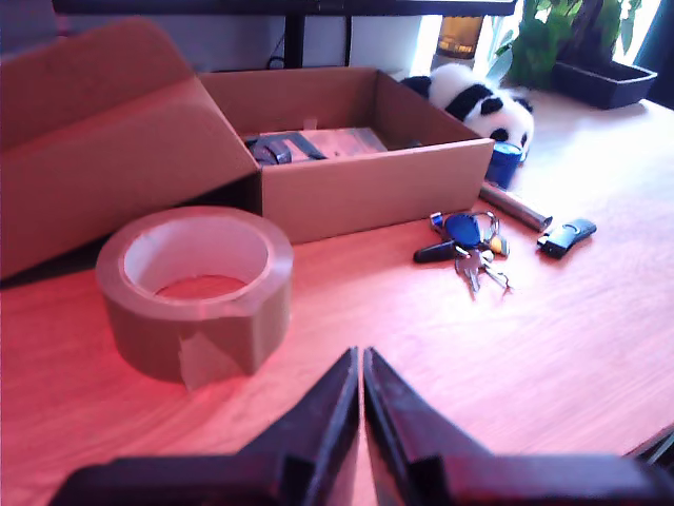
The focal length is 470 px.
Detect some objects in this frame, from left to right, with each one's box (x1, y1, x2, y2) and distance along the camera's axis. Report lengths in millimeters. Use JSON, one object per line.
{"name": "brown packing tape roll", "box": [96, 207, 293, 389], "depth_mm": 241}
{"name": "open cardboard box", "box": [201, 69, 493, 244], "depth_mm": 383}
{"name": "panda plush toy", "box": [402, 63, 534, 159], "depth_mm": 479}
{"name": "bunch of keys", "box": [414, 214, 512, 294], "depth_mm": 379}
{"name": "metal tube", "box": [479, 181, 553, 232], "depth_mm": 435}
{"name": "blue bottle cap", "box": [485, 142, 522, 189], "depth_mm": 447}
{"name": "green potted plant", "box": [499, 0, 656, 109], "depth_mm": 783}

